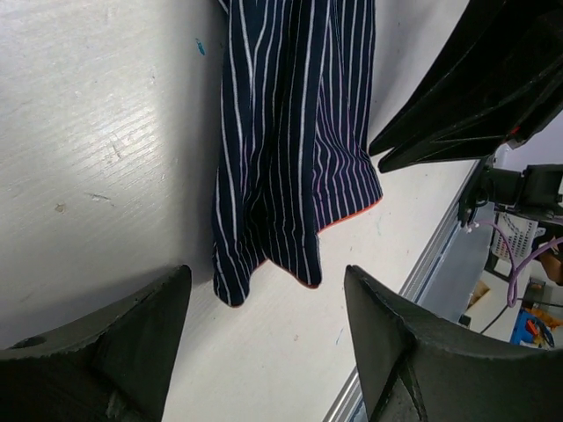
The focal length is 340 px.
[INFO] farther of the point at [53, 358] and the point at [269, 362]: point at [269, 362]
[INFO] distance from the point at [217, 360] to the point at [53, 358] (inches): 5.7
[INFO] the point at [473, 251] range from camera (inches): 33.9
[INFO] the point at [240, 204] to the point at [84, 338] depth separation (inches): 3.1
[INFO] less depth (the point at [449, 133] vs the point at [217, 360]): point at [217, 360]
